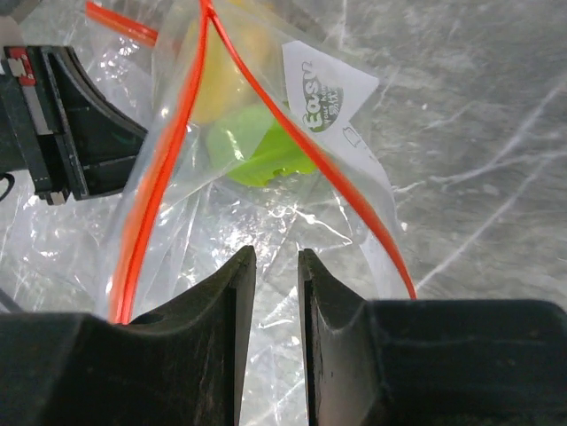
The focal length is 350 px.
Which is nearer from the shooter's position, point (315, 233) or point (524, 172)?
point (524, 172)

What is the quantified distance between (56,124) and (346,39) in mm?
196

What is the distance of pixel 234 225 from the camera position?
29.7 cm

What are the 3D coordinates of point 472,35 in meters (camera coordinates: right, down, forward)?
(0.102, -0.098, 0.193)

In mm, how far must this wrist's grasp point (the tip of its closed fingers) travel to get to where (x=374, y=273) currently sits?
115

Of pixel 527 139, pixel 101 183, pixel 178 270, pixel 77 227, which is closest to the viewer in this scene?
pixel 527 139

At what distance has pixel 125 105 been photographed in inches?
13.38

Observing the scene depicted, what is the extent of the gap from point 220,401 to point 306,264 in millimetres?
51

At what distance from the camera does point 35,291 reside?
493 millimetres

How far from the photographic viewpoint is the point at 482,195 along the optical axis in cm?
20.3

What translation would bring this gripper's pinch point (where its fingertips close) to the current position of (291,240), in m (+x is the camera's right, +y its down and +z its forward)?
(0.004, 0.006, 0.122)

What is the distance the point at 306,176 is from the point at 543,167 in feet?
0.470

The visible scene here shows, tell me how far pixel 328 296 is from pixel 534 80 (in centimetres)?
17.8

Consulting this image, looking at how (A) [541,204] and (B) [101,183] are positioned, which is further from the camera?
(B) [101,183]

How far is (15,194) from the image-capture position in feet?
1.567

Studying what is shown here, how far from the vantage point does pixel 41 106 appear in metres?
0.213

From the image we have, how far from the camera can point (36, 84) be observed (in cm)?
20.8

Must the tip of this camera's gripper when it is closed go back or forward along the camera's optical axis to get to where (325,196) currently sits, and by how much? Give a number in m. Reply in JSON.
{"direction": "forward", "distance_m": 0.102}

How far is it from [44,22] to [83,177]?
10.45 inches

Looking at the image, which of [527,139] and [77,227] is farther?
[77,227]

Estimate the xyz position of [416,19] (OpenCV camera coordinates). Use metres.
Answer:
(0.075, -0.113, 0.205)

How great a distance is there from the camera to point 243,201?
0.288 metres

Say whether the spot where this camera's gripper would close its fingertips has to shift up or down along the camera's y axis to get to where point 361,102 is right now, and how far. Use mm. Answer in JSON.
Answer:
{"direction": "up", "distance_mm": 87}

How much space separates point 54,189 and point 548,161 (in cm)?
29.7

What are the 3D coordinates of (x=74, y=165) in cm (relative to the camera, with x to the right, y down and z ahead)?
(-14.7, -3.1, 23.6)

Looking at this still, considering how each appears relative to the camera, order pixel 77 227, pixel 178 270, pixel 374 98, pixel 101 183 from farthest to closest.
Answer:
1. pixel 77 227
2. pixel 178 270
3. pixel 101 183
4. pixel 374 98

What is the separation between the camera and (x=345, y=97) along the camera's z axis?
229mm
